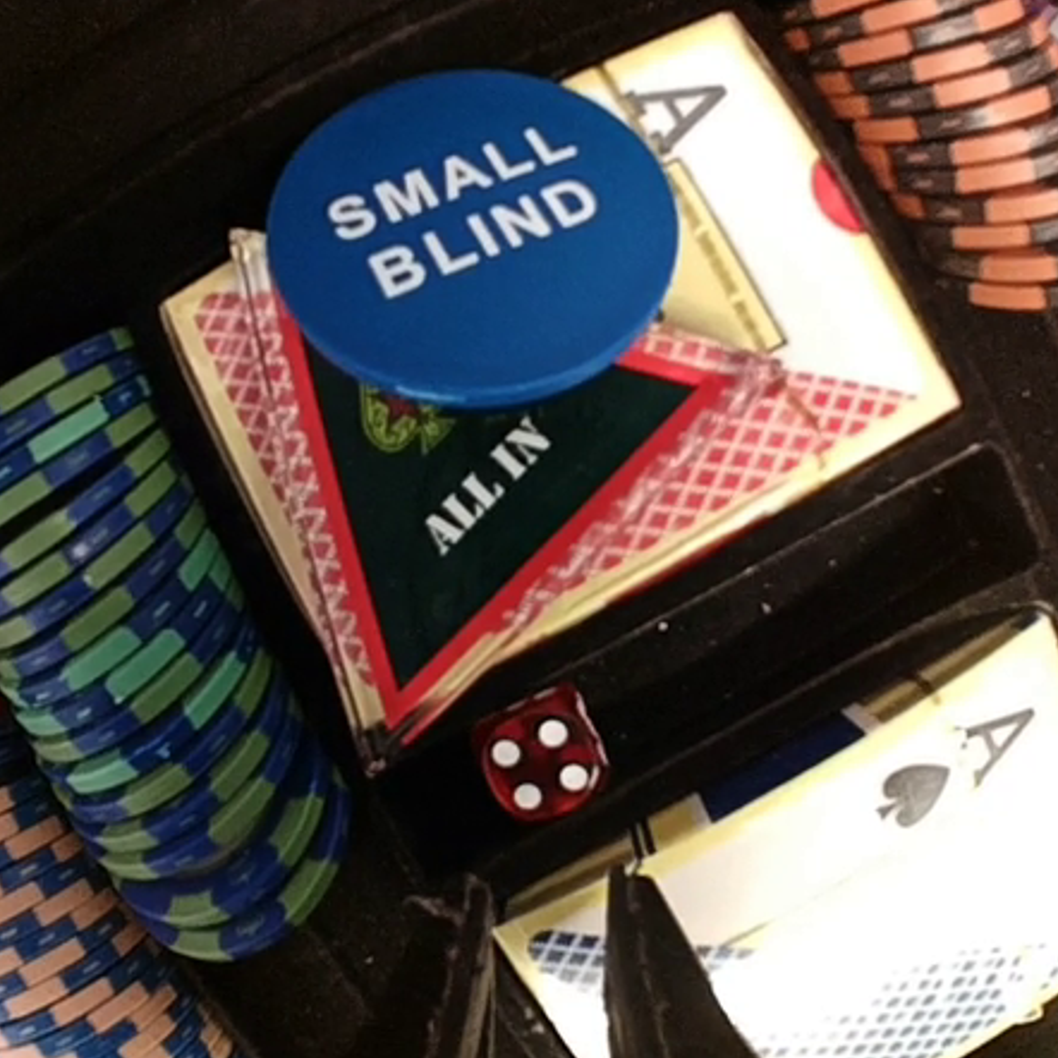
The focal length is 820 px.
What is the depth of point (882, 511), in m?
0.120
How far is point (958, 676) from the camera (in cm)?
10.1
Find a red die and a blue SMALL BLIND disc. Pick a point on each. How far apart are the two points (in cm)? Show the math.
Red die: at (539, 745), depth ≈ 10.6 cm
Blue SMALL BLIND disc: at (475, 228), depth ≈ 9.0 cm
Gap in the image plane ≈ 6.5 cm
Depth gap = 10.6 − 9.0 = 1.6 cm
Straight-line distance = √(gap in the image plane² + depth gap²) = √(6.5² + 1.6²) = 6.7 cm
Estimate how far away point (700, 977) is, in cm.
6.8
